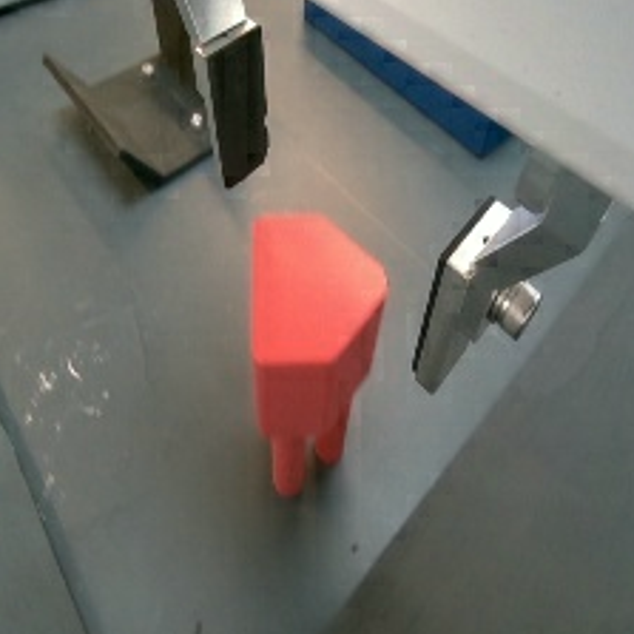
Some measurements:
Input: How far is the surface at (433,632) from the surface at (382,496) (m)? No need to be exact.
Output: 0.07m
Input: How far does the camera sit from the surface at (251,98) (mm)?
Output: 152mm
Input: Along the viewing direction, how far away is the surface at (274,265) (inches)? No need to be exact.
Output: 6in
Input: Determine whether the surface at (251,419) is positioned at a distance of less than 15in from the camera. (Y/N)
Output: Y
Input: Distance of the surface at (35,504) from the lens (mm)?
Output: 205mm
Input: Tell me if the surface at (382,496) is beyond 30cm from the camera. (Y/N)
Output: N
